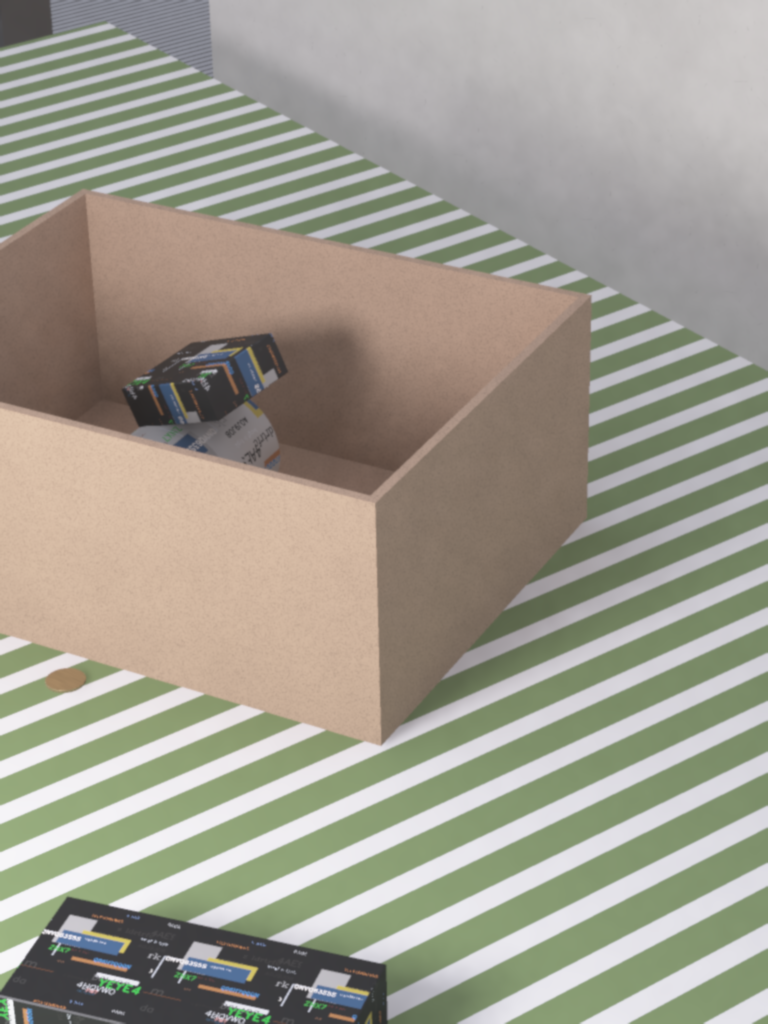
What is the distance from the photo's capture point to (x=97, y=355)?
1955 mm

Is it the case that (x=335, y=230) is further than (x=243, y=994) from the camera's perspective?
Yes

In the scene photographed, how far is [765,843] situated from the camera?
1504mm

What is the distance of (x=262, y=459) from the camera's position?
1787 millimetres

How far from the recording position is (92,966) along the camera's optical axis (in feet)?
4.467

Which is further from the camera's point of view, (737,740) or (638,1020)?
(737,740)

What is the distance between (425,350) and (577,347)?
12.6cm

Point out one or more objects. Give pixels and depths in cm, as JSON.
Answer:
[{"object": "coin", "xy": [65, 680], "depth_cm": 165.7}]

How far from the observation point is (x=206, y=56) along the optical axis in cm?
504.4

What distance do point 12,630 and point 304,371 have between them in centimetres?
30.4

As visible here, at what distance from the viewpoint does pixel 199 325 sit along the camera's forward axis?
1897mm

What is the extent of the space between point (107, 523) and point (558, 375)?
313 millimetres

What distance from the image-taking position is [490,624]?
170.6 cm

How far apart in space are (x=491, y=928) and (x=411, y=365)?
1.648 feet

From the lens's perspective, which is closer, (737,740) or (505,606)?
(737,740)

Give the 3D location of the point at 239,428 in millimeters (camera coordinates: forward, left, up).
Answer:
(1775, 97, 56)

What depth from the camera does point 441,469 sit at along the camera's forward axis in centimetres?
157.9

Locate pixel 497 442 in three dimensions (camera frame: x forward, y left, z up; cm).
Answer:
(164.7, -7.1, 4.3)
